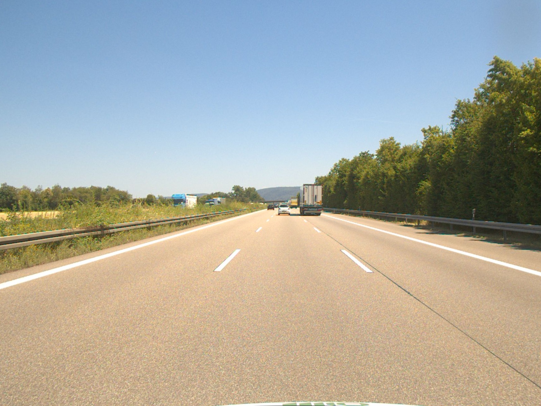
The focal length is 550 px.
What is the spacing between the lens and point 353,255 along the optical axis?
16325 millimetres

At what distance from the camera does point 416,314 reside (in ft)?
24.8

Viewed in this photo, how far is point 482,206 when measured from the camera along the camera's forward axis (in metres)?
30.8

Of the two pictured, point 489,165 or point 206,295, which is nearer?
point 206,295

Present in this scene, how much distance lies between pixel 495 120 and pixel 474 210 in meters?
5.22

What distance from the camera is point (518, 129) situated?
26.7m

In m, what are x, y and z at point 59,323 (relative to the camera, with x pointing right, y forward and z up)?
(-2.71, 7.18, -1.48)

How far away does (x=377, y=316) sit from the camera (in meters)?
7.41

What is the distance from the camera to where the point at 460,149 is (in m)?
34.9

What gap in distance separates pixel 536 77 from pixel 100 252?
21.7 meters

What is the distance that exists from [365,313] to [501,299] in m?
2.74

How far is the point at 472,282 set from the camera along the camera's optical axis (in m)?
10.8

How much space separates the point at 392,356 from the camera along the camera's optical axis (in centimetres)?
550

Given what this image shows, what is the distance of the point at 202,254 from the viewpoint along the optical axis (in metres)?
16.6

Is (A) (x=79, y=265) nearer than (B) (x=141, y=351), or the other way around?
(B) (x=141, y=351)

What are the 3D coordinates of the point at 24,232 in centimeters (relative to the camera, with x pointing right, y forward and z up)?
(-680, 1546, -77)

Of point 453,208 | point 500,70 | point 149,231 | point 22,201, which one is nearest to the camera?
point 22,201

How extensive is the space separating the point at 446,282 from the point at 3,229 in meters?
10.5

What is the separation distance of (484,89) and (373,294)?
95.5 feet

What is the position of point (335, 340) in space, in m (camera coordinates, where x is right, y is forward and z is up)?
(0.73, 6.11, -1.47)

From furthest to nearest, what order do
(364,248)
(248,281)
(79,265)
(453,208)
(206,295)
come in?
(453,208) → (364,248) → (79,265) → (248,281) → (206,295)

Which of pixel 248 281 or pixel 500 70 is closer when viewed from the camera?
pixel 248 281

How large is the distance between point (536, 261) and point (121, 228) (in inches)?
615
